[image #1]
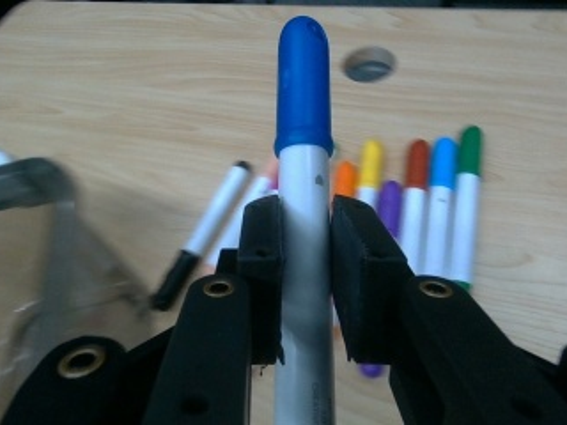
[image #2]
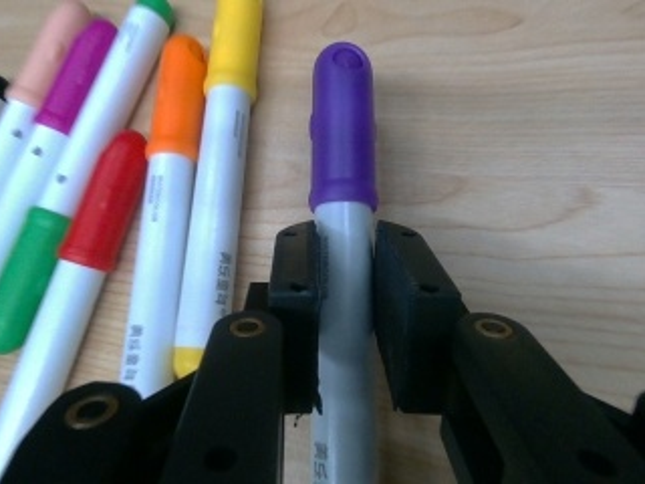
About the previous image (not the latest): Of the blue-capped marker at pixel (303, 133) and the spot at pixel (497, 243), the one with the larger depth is the spot at pixel (497, 243).
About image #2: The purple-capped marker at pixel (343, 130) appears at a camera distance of 0.099 m.
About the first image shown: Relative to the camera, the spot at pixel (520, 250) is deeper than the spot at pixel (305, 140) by 0.145 m.
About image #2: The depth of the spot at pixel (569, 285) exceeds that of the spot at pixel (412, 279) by 0.041 m.
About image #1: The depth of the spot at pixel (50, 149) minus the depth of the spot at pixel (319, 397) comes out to 0.302 m.
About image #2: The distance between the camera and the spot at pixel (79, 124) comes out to 0.145 m.
